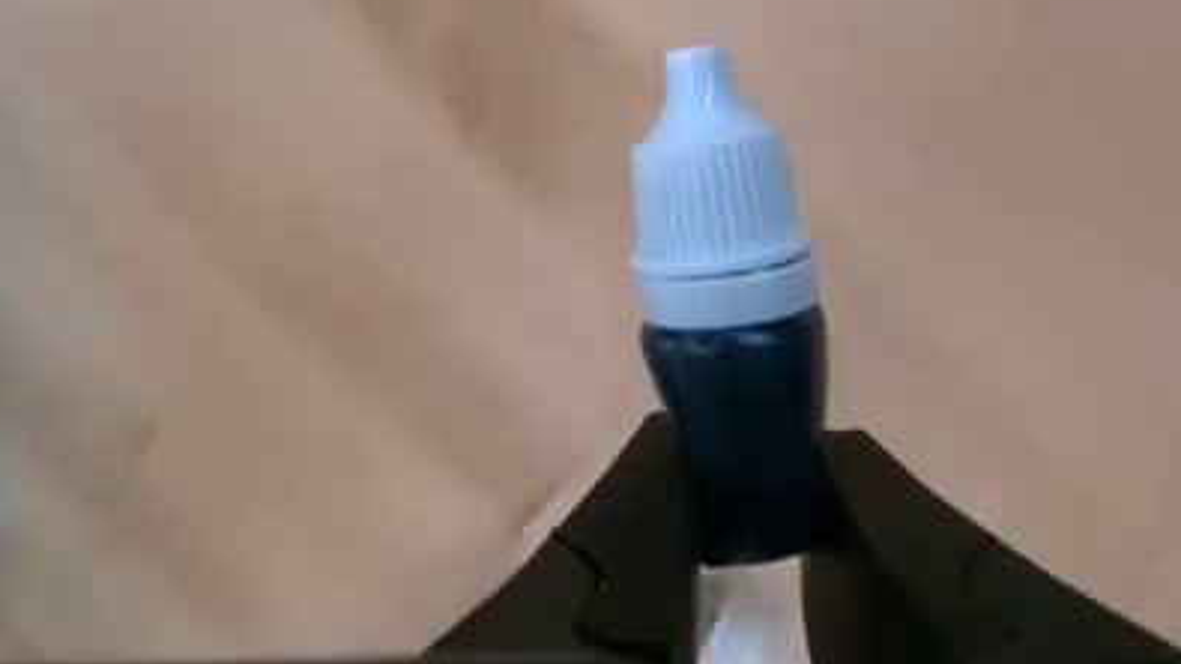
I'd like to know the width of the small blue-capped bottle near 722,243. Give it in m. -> 0.016m.
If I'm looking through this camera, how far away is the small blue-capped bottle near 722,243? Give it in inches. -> 3.4in.
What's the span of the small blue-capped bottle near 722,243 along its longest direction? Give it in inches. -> 1.9in.
